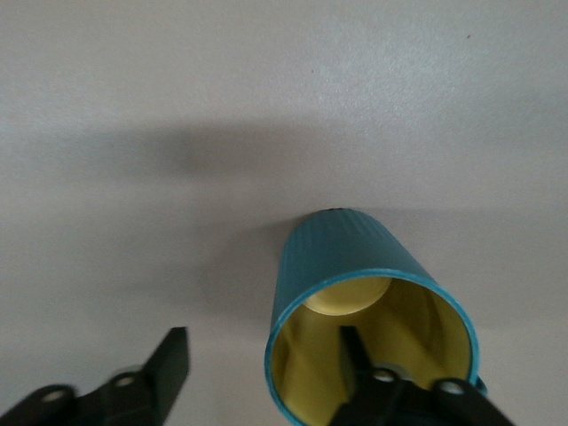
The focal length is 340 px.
Measure the straight-line distance from the cup seen at (x=368, y=297) to the surface at (x=255, y=265). [centimetres] 7.5 centimetres or so.
Camera-to-cup seen at (x=368, y=297) range in centimetres? 21.9 centimetres.
Camera-to-surface at (x=248, y=298) range in centimetres? It's about 22.4 centimetres away.
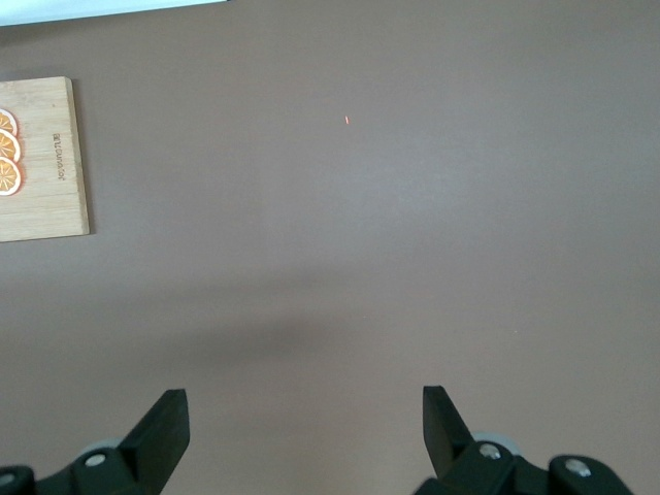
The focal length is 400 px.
Measure the straight-line distance from the surface at (x=523, y=461) to the cutting board seen at (x=41, y=160). [centimetres] 71.7 centimetres or so.
Camera-to-cutting board seen at (x=41, y=160) range in centimetres? 59.6 centimetres.
Camera-to-surface at (x=52, y=224) range in centimetres? It's about 60.5 centimetres away.
